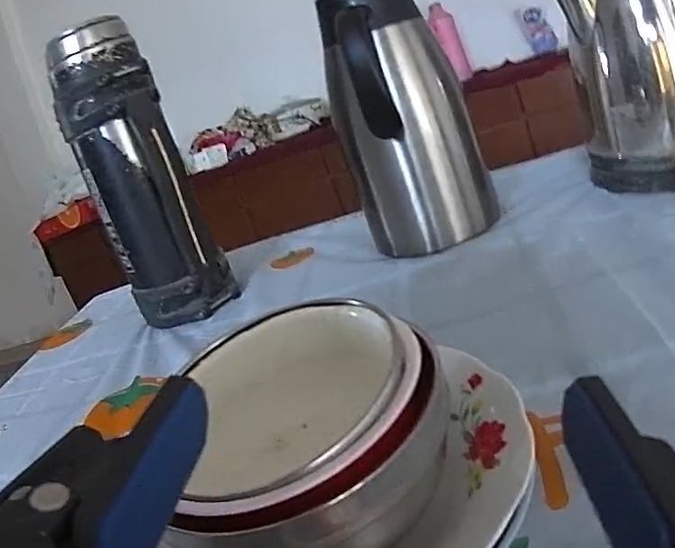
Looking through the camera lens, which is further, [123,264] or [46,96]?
[46,96]

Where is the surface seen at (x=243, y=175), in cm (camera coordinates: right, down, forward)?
(-40.6, -41.8, 233.1)

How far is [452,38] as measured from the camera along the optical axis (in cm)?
217.9

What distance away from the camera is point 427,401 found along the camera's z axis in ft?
0.565

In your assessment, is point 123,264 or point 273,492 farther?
point 123,264

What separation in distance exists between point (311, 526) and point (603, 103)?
46.3 centimetres

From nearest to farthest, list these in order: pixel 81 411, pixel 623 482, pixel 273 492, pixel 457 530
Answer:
pixel 623 482
pixel 273 492
pixel 457 530
pixel 81 411

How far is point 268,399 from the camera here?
0.703 feet

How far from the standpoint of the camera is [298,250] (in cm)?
67.1

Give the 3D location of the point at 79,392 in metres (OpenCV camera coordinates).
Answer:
(-0.258, 0.120, 0.502)

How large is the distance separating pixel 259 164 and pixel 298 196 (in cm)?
21.4

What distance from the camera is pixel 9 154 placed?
2.934 meters

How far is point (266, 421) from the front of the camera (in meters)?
0.200

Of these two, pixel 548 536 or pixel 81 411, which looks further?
pixel 81 411

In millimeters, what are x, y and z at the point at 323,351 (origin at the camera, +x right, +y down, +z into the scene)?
(-6, 32, 227)

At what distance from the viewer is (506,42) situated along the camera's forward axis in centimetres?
226.8

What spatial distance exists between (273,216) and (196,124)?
745 millimetres

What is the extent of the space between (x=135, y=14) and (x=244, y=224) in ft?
4.208

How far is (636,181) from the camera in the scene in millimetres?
447

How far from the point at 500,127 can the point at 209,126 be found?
1446 mm

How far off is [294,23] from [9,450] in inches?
93.84

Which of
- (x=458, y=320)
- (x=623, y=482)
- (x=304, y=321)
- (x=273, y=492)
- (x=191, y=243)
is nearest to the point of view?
(x=623, y=482)

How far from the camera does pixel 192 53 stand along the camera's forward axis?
254.3 cm
